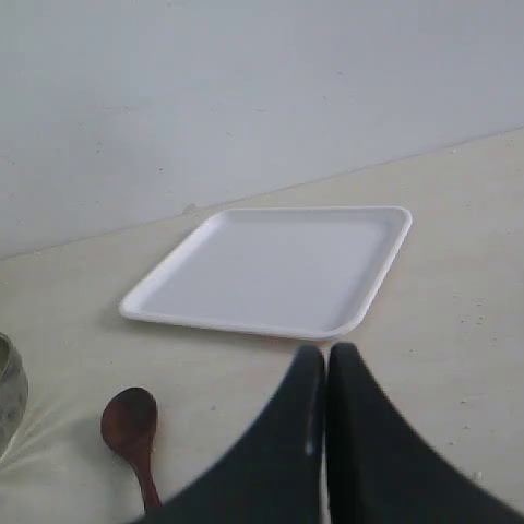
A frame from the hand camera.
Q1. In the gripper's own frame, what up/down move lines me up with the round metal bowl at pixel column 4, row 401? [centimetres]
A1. 17.6 cm down.

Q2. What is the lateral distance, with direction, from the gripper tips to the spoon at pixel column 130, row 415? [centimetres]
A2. 14.0 cm left.

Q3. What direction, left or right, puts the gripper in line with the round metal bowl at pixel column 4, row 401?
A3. Left.

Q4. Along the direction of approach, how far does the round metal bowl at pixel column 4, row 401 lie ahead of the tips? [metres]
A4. 0.231 m.

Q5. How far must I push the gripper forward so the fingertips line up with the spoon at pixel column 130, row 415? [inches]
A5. 8.8 in.

